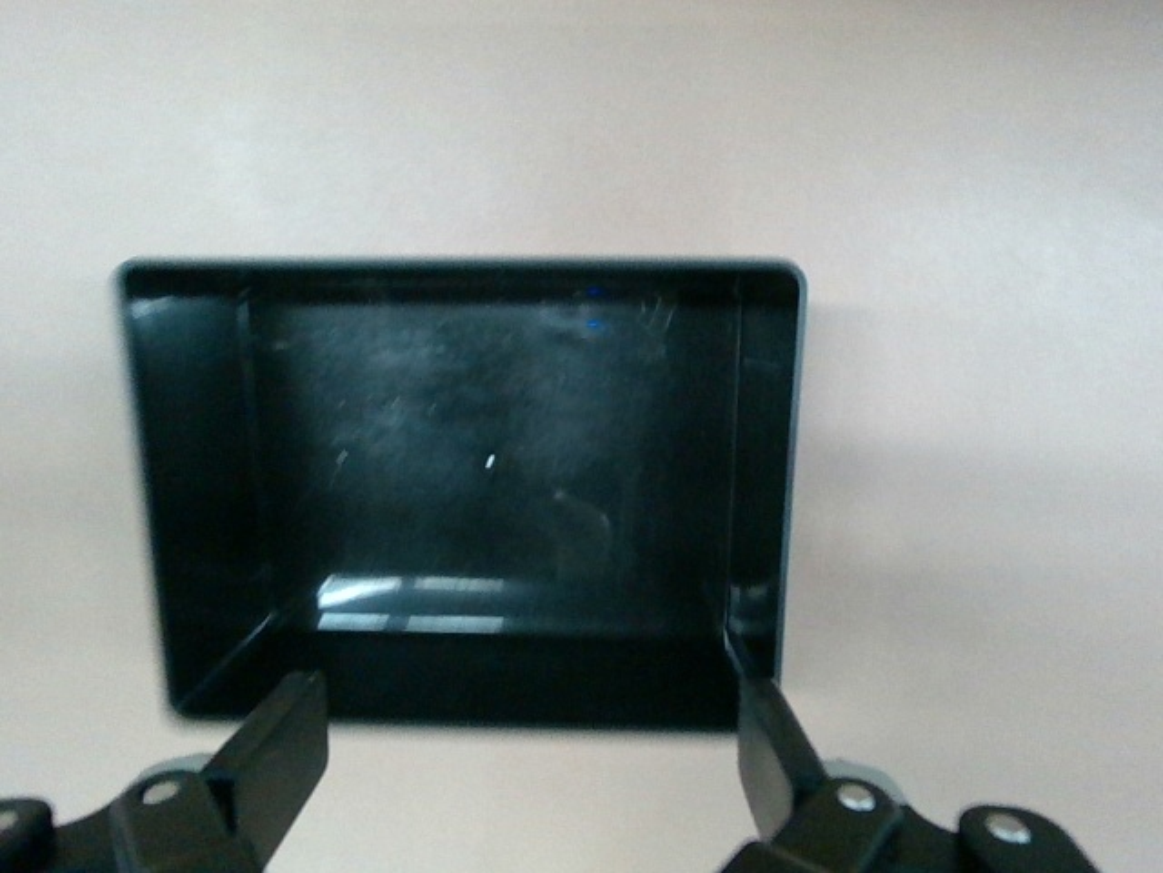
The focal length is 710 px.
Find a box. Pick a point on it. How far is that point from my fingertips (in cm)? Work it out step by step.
Where the fingertips would meet: at (539, 695), depth ~ 16.4 cm
Box: at (486, 491), depth ~ 44.5 cm
Ahead = object depth - fingertip depth = 44.5 - 16.4 = 28.1 cm
Right of the fingertips ~ -5.2 cm
Down from the fingertips ~ -2.7 cm
Distance = sqrt(ahead**2 + right**2 + down**2) = sqrt(28.1**2 + (-5.2)**2 + (-2.7)**2) = 28.7 cm
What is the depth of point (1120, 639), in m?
0.46
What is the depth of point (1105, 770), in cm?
47.3
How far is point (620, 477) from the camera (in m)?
0.44
